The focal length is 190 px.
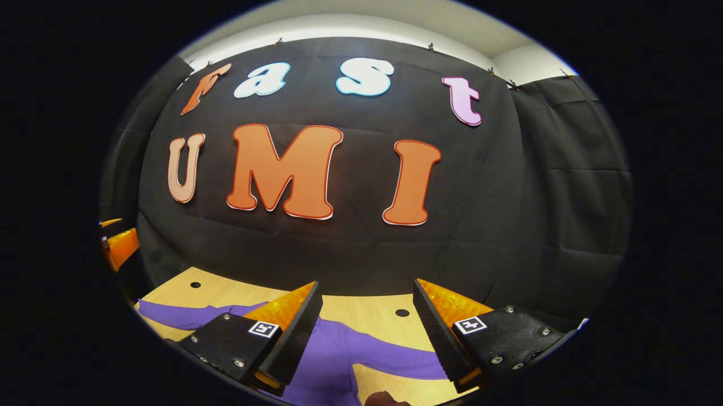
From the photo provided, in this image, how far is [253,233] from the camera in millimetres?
516

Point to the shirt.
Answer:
(339, 355)

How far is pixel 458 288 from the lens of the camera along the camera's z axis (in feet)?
2.189

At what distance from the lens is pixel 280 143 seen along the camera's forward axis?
17.24 inches

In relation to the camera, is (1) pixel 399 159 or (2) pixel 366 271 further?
(2) pixel 366 271

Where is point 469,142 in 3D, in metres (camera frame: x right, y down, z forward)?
(0.373, -0.260, 0.516)

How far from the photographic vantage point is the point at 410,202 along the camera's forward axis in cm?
54.5

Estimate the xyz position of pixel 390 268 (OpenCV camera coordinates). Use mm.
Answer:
(101, 250, 629)

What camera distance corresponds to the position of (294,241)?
1.778 feet

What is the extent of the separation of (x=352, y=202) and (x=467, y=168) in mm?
412

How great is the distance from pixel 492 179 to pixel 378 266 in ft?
1.884

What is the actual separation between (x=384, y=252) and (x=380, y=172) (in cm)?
30.5

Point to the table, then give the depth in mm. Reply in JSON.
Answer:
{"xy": [361, 310], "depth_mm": 569}

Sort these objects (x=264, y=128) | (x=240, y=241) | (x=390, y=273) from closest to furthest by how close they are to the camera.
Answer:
(x=264, y=128) → (x=240, y=241) → (x=390, y=273)

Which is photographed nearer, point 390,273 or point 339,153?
point 339,153

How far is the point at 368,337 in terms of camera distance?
16.00 inches

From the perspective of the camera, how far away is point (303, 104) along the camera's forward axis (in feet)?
1.388

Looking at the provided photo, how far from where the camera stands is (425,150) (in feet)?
1.634

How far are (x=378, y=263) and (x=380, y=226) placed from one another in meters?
0.164
